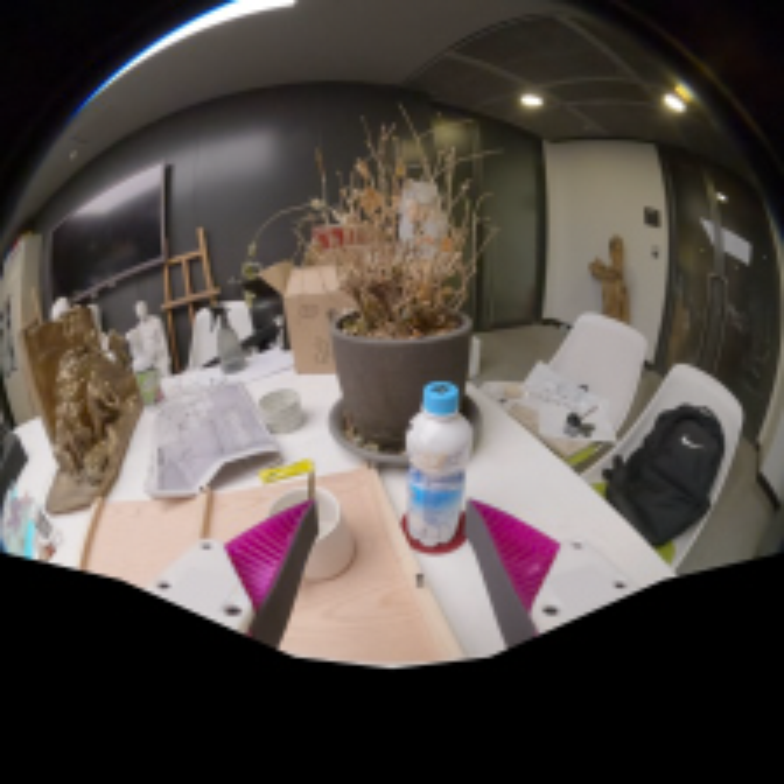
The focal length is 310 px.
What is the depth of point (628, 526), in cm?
31.1
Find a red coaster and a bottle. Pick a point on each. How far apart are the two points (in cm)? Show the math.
Red coaster: pixel (442, 551), depth ≈ 33.3 cm
Bottle: pixel (439, 442), depth ≈ 27.0 cm
Gap across the image ≈ 15.0 cm
Depth gap = 33.3 - 27.0 = 6.3 cm
Straight-line distance = √(gap across the image² + depth gap²) = √(15.0² + 6.3²) = 16.3 cm
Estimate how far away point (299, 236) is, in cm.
210.3
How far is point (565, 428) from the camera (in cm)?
94.2
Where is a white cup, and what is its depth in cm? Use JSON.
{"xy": [330, 554], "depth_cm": 28.3}
